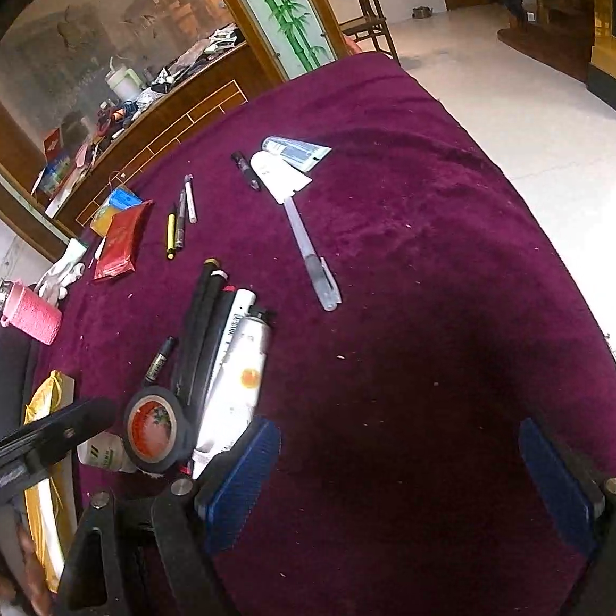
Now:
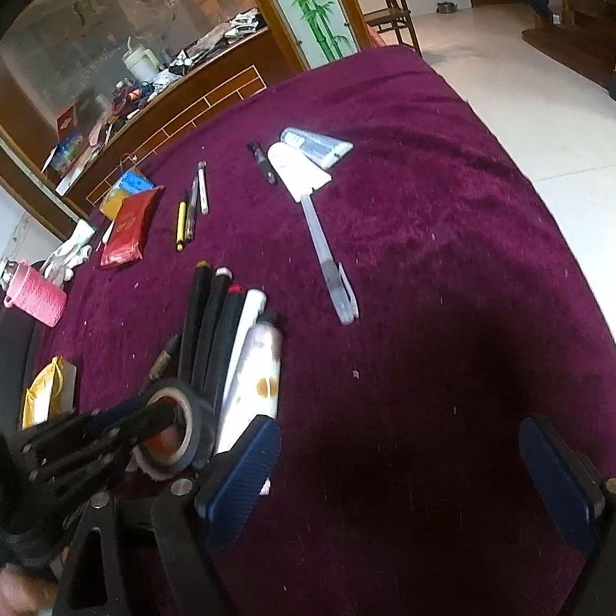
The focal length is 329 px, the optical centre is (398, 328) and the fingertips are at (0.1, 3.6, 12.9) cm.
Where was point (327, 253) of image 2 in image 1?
[310, 248]
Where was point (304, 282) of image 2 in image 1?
[290, 278]
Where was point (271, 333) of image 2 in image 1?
[260, 328]
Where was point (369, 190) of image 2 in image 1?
[348, 188]
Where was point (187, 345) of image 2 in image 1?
[181, 347]
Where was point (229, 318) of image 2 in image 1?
[220, 317]
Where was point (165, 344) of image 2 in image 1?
[160, 348]
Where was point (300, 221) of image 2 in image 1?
[283, 222]
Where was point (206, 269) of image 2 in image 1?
[197, 275]
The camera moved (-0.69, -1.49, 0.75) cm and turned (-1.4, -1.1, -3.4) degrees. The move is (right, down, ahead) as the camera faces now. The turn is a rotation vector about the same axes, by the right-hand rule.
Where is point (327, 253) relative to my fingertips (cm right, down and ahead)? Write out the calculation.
Same point in image 1: (310, 248)
Lens distortion: too large to triangulate
Depth by eye ≈ 22.9 cm
Right of the camera ≈ -5.1 cm
Down from the camera ≈ -5.5 cm
Offset = (right, down, depth) - fingertips = (-5.1, -5.5, 22.9) - (0.1, 3.6, 12.9) = (-5.2, -9.1, 10.0) cm
Is that point where the fingertips would close? no
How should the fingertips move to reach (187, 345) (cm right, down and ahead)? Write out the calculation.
Same point in image 1: (181, 347)
Lens distortion: too large to triangulate
Depth by eye ≈ 22.0 cm
Right of the camera ≈ -16.6 cm
Down from the camera ≈ 1.3 cm
Offset = (right, down, depth) - fingertips = (-16.6, 1.3, 22.0) - (0.1, 3.6, 12.9) = (-16.7, -2.3, 9.1) cm
Is that point where the fingertips would close? no
